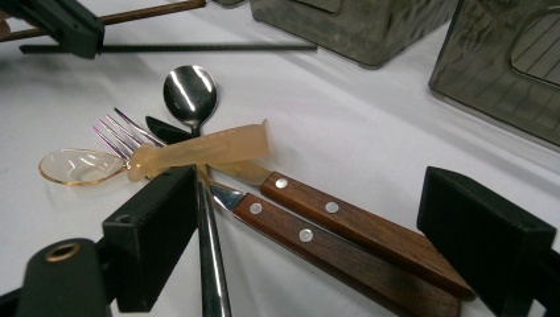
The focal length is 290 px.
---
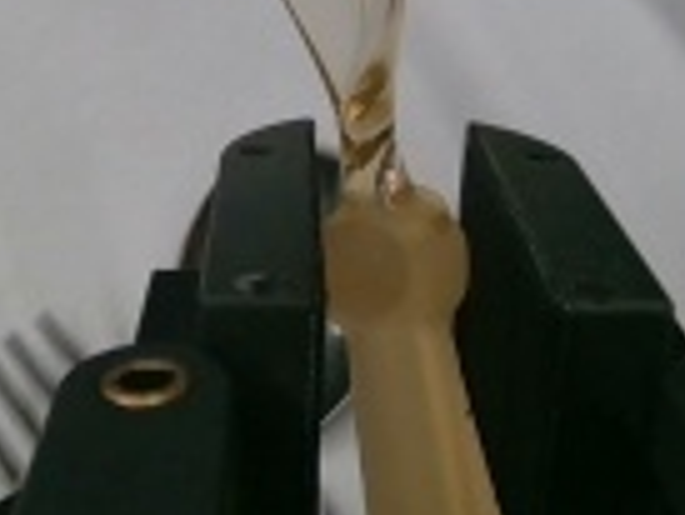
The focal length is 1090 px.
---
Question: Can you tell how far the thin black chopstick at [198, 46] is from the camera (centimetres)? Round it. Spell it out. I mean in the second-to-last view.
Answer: twenty-five centimetres

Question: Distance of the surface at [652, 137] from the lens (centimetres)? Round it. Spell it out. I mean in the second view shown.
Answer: twenty centimetres

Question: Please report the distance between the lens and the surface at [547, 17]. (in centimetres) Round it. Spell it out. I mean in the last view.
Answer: twenty-one centimetres

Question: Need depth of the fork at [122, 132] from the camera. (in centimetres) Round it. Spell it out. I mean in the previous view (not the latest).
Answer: nineteen centimetres

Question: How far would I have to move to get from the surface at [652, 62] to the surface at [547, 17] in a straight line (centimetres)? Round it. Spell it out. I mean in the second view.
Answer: two centimetres

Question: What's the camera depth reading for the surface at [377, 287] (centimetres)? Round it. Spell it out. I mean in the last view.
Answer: nine centimetres

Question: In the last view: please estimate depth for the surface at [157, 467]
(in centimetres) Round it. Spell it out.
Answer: six centimetres

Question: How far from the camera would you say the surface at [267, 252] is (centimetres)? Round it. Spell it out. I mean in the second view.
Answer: eight centimetres

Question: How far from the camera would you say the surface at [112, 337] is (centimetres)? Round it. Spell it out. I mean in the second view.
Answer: nineteen centimetres

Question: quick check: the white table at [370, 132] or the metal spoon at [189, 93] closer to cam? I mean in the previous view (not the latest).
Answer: the white table

